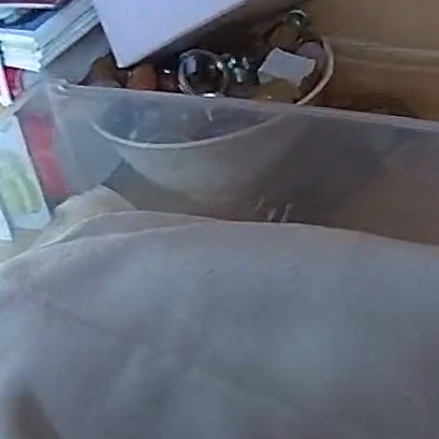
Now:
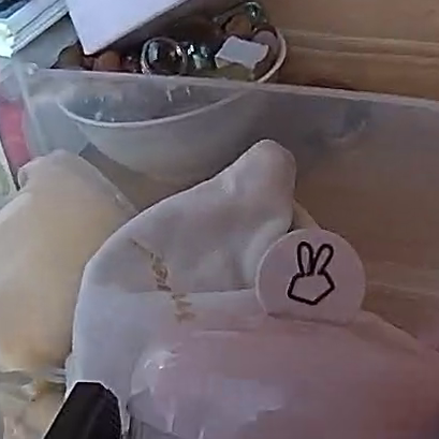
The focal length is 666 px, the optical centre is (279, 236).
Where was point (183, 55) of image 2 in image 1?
[223, 68]
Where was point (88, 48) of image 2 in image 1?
[122, 61]
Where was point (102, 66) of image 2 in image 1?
[137, 81]
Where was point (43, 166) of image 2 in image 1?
[80, 206]
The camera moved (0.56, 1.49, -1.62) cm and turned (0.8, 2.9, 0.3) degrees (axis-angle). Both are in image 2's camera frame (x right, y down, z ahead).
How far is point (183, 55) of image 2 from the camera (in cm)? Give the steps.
In image 1: (223, 68)
Lens distortion: too large to triangulate
Estimated depth ≈ 28.1 cm
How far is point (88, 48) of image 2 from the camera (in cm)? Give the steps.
In image 1: (122, 61)
Lens distortion: too large to triangulate
Estimated depth ≈ 28.4 cm
